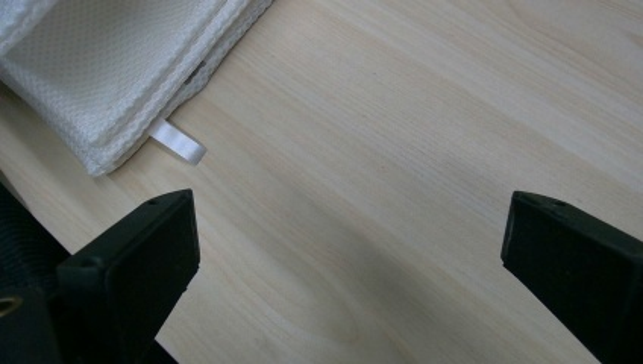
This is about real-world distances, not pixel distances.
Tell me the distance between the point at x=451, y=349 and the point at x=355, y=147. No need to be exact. approx. 101 mm
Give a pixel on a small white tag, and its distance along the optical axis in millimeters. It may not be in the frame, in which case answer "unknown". x=178, y=141, 175 mm
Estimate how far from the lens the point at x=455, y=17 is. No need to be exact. approx. 175 mm
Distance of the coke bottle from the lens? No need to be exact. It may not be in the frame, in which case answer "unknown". unknown
